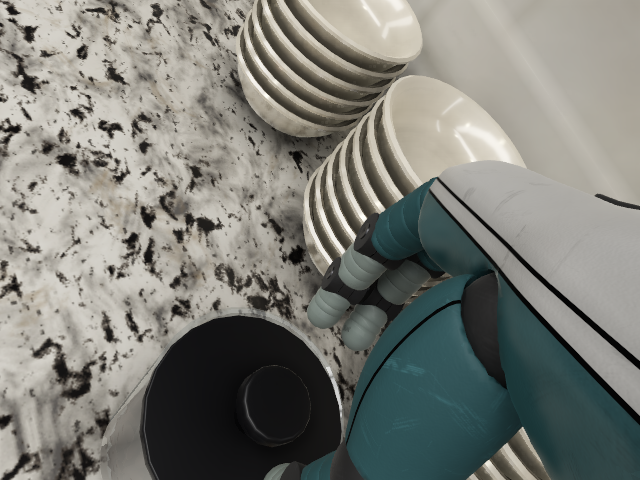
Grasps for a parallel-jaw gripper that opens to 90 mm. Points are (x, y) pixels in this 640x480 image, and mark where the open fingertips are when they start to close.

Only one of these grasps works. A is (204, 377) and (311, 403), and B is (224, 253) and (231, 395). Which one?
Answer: A

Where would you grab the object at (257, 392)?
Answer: [[233, 356], [283, 473]]

